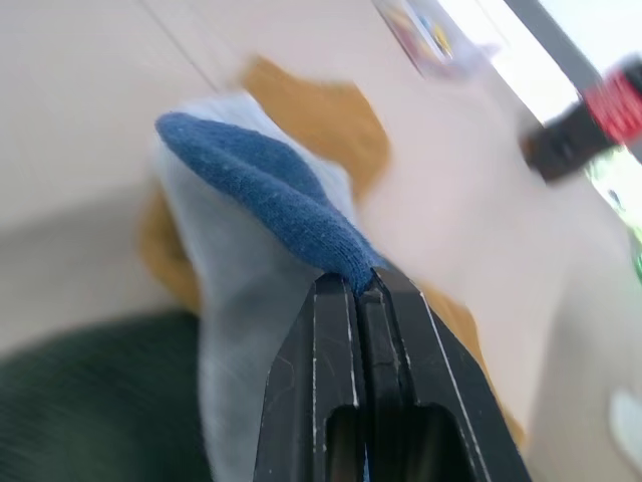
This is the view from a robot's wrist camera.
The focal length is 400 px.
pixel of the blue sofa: Can't see any blue sofa
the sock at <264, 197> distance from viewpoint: 97 millimetres
